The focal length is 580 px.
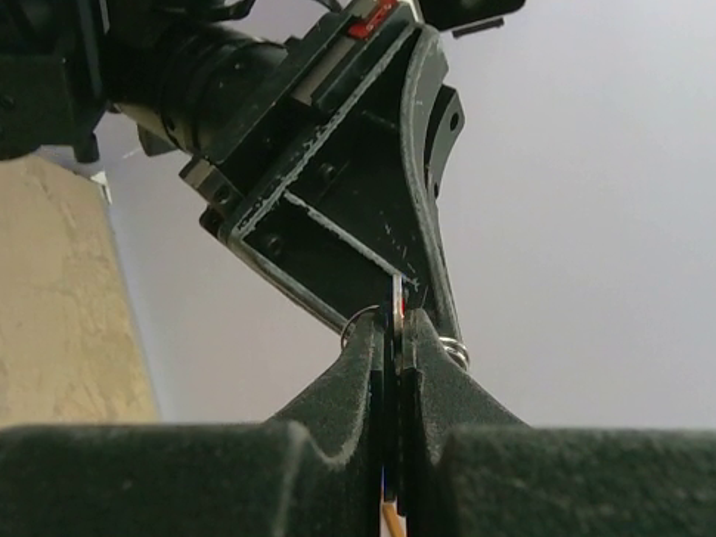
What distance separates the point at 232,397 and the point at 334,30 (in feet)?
2.302

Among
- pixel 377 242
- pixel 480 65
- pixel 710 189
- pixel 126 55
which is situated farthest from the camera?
pixel 480 65

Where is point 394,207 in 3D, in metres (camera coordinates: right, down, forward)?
(0.012, -0.019, 0.180)

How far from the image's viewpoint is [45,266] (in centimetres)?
76.2

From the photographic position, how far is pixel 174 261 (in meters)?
0.909

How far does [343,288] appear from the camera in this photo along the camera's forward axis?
0.174 meters

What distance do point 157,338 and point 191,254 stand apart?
5.30 inches

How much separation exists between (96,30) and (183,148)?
56mm

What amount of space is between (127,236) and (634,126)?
0.767 meters

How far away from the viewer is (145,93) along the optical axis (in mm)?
236

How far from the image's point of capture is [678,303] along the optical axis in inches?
25.30

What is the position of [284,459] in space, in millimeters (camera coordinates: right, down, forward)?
(-4, 11, 34)

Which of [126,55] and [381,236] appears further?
[126,55]

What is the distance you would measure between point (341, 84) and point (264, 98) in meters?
0.025

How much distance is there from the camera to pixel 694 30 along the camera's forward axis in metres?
0.708

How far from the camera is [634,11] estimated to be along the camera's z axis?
0.741 meters

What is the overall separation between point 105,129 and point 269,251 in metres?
0.855

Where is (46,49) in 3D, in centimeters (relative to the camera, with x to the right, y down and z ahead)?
(-11.5, -8.1, 21.8)

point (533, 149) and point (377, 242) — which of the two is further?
point (533, 149)

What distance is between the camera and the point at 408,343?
0.378ft

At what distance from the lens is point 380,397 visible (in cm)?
9.0

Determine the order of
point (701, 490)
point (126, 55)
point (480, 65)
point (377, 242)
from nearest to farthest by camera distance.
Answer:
point (701, 490) < point (377, 242) < point (126, 55) < point (480, 65)

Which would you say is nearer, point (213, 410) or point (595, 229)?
point (595, 229)
